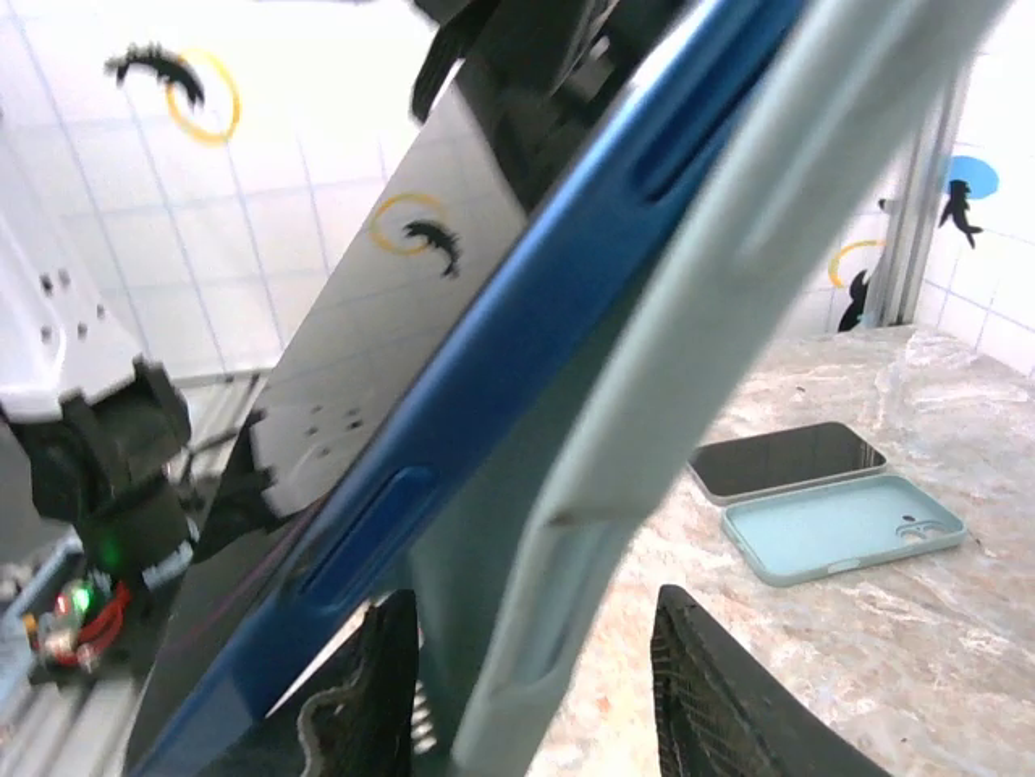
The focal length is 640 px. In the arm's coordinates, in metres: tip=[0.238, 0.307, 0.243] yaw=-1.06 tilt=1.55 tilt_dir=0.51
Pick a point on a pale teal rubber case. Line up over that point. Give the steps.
Pale teal rubber case: pixel (817, 533)
Spot straight below the gripper: below the picture
Gap right in the picture: about 0.183 m
Gap up in the picture: about 0.278 m
Picture right, in the arm's axes = (cos(yaw), sin(yaw)) = (cos(-1.06), sin(-1.06)) = (0.489, -0.872)
Picture up, in the arm's axes = (-sin(yaw), cos(yaw)) = (0.872, 0.489)
Move = gap right * picture right + gap up * picture up = 0.183 * (0.489, -0.872) + 0.278 * (0.872, 0.489) = (0.332, -0.024) m
Target = tip + move = (0.238, 0.307) + (0.332, -0.024) = (0.570, 0.283) m
Length of the move = sqrt(0.332^2 + (-0.024)^2) = 0.333 m
Lined up before moving (within 0.02 m)? 0.333 >= 0.02, so no
